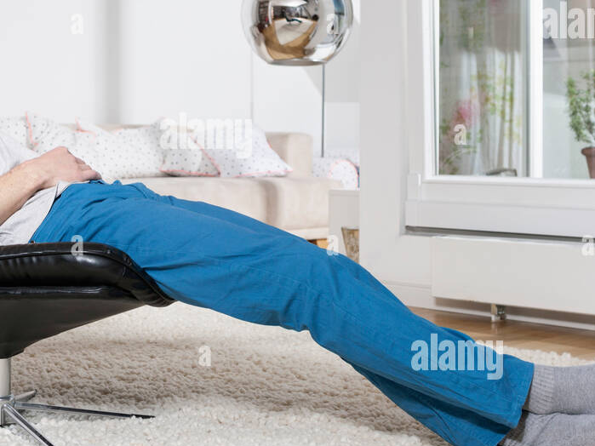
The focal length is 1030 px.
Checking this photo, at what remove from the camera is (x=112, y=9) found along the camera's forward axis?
6018mm

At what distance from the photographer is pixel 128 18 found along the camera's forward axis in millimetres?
6095

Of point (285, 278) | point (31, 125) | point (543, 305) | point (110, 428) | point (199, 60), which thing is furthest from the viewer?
point (199, 60)

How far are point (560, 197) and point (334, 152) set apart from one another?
11.6 feet

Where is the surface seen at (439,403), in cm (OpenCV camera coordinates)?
(22, 28, 166)

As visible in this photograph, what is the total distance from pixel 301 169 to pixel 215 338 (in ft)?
9.64

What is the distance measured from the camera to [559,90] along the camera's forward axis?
132 inches

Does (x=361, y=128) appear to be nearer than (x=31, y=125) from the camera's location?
Yes

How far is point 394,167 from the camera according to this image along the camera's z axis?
357 centimetres

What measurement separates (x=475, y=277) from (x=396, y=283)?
38 centimetres

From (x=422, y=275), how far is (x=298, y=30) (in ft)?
3.44

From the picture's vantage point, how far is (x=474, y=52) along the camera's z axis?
350cm

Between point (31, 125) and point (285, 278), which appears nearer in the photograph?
point (285, 278)

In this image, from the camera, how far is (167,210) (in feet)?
5.66

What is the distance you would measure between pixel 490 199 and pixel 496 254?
0.76 feet

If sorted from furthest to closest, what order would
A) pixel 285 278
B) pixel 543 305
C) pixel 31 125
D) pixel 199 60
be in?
pixel 199 60, pixel 31 125, pixel 543 305, pixel 285 278

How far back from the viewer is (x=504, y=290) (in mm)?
3238

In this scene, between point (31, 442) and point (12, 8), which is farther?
point (12, 8)

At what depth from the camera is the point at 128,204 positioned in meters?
1.75

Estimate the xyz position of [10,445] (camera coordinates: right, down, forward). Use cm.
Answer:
(-50, 39, 178)

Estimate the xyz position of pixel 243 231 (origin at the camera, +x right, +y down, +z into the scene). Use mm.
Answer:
(-86, 13, 1646)

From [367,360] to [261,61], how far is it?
5.22 metres

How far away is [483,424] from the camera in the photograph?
1.65 metres
